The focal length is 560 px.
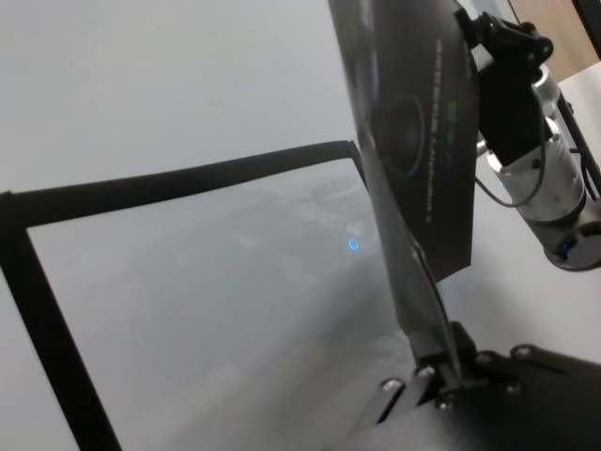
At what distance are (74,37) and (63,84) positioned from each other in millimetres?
38

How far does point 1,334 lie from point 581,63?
1606mm

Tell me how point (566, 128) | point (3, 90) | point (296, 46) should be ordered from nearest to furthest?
point (3, 90)
point (296, 46)
point (566, 128)

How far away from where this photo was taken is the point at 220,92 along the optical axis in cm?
41.4

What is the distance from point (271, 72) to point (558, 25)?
1.30 m

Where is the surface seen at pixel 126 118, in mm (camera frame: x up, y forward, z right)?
(71, 341, -109)

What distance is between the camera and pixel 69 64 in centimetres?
32.7

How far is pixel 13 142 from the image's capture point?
0.28 m

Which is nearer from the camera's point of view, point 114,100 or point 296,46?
point 114,100

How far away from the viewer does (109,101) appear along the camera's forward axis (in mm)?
337

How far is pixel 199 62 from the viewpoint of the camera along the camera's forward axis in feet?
1.35

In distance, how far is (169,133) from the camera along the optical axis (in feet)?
1.19

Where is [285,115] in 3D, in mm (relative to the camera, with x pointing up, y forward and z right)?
(100, 464, -18)

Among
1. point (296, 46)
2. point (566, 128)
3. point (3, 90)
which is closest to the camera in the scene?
point (3, 90)

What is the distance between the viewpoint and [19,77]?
300mm

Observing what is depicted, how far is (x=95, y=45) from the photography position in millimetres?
346

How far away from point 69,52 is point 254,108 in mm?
144

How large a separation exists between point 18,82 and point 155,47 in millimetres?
108

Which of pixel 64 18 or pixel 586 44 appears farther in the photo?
pixel 586 44

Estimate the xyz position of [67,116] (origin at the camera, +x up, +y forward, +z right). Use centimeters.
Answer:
(6.6, 31.2, -13.2)

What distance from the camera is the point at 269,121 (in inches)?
17.50

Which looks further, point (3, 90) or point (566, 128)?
point (566, 128)
